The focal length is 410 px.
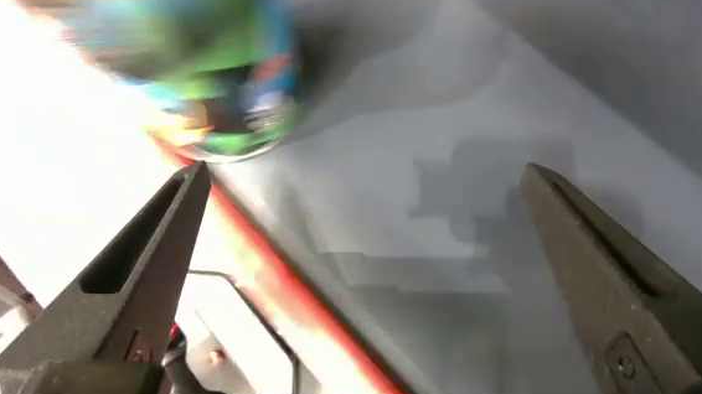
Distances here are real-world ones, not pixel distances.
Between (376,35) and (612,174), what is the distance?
0.361 ft

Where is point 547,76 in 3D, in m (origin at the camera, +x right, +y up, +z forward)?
(0.081, 0.050, 0.171)

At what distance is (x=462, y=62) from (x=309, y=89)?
2.57 inches

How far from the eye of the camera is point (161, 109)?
0.13 metres

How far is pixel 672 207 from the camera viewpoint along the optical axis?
160 mm

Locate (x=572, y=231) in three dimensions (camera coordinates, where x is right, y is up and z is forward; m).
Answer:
(0.052, -0.008, 0.099)

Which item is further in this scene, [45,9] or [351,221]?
[351,221]

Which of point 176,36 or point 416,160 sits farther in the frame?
point 416,160

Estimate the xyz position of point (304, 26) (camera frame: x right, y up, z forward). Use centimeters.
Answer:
(-2.1, 7.6, 18.0)

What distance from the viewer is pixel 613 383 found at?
0.09m

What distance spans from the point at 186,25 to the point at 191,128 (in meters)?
0.05

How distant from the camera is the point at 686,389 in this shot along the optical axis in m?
0.07

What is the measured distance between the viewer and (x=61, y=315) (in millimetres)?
71

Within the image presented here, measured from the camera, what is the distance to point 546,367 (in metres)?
0.15

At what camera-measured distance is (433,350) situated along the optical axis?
15.1 centimetres

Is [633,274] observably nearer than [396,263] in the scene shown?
Yes

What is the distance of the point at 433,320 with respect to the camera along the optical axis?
15.3 centimetres

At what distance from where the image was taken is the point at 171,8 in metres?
0.09

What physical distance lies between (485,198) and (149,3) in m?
0.13

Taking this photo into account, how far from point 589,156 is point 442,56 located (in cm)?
7.1

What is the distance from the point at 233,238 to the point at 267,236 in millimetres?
17
